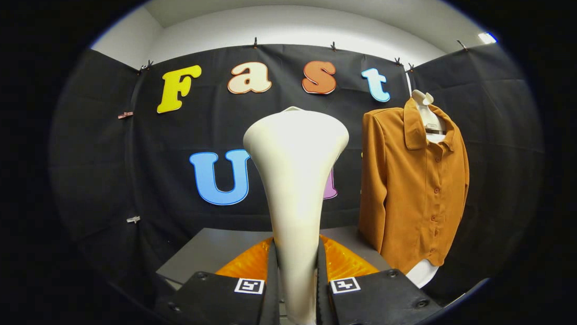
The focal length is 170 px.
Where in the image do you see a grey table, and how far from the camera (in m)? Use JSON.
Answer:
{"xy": [210, 250], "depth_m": 0.409}

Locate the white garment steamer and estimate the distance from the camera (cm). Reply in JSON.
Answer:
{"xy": [295, 178], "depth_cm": 11.7}

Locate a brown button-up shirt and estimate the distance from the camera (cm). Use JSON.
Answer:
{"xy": [415, 188], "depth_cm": 36.6}

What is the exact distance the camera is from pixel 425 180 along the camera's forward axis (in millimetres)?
366

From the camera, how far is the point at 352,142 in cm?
98.4

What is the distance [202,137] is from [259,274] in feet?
2.98

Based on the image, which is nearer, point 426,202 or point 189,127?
point 426,202

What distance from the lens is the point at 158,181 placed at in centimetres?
79.6

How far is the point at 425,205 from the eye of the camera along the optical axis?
1.194 ft

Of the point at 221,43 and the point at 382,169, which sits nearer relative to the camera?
the point at 382,169

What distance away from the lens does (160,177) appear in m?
0.80

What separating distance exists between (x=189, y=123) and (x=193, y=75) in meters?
0.35

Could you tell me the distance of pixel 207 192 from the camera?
2.832 ft

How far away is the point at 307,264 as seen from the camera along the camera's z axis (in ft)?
0.34

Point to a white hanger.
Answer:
[427, 110]

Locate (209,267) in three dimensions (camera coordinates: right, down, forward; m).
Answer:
(-0.210, 0.307, 0.327)

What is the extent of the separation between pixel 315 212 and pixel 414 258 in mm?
544

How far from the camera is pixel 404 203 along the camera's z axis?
36.4 centimetres

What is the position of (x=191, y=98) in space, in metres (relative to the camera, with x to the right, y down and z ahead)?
(-0.557, -0.412, 0.794)

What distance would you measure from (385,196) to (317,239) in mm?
340

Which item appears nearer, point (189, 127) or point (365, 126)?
point (365, 126)
